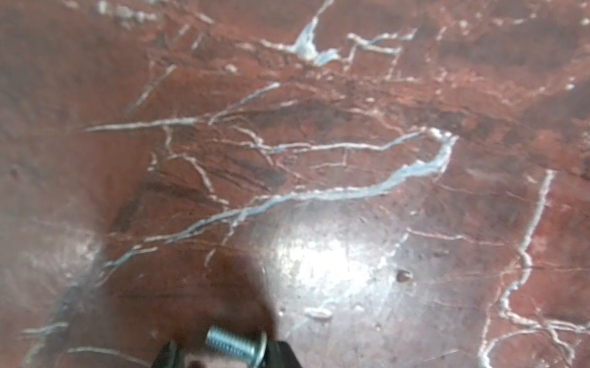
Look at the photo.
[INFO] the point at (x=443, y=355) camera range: 5 in
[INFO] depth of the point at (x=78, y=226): 3 in
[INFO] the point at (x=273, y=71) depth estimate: 3 in
